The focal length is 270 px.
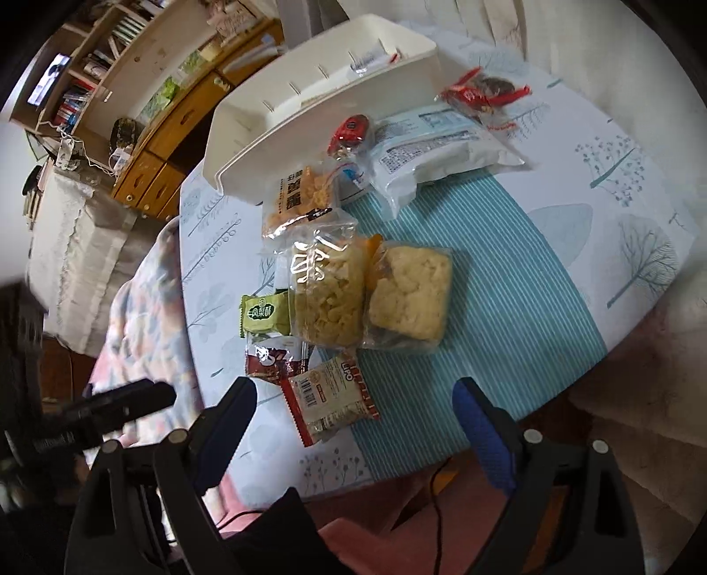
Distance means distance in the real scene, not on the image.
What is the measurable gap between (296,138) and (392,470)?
338mm

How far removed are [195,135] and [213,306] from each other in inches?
54.67

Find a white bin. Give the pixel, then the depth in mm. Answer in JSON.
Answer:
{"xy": [318, 106], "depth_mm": 214}

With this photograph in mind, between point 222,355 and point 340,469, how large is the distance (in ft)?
0.67

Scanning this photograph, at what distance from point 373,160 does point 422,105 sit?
0.368ft

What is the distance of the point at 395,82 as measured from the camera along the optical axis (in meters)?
0.20

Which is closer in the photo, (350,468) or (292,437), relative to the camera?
(350,468)

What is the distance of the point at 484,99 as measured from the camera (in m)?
0.19

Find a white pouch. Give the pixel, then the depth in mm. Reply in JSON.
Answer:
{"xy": [433, 151], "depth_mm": 192}

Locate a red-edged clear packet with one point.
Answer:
(332, 400)

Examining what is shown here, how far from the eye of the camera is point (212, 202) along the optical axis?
40.2 cm

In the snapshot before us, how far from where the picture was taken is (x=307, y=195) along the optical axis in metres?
0.24

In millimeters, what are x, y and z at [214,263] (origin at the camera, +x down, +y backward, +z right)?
(-60, -358, -208)

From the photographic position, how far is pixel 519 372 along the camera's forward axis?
0.18 m

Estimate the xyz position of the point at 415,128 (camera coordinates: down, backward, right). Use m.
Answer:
(-0.170, -0.216, 0.059)

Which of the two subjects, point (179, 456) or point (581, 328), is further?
point (581, 328)

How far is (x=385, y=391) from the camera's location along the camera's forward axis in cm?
21.9

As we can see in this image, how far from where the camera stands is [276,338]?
264 millimetres

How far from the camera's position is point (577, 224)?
0.17 meters

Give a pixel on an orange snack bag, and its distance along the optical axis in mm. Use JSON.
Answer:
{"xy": [305, 199], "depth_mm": 242}

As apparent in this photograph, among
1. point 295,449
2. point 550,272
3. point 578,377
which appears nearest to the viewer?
point 578,377

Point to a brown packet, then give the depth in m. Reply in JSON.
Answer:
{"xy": [276, 361], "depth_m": 0.257}

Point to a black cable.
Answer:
(438, 509)
